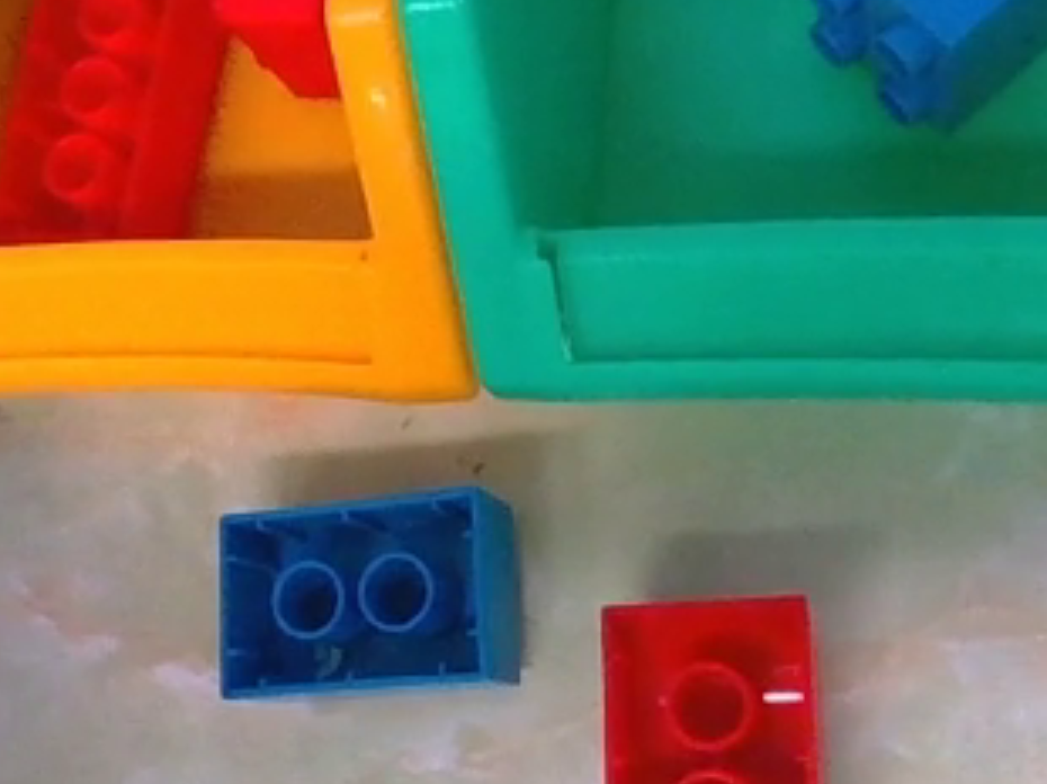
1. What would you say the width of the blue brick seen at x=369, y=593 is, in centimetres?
Around 3.2 centimetres.
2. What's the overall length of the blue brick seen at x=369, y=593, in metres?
Around 0.052 metres.
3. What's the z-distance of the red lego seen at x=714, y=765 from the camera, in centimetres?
Around 20.1 centimetres.
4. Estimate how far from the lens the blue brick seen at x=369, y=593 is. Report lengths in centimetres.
Around 22.1 centimetres.
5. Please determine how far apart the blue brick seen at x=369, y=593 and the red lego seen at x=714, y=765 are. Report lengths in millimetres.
Around 63 millimetres.
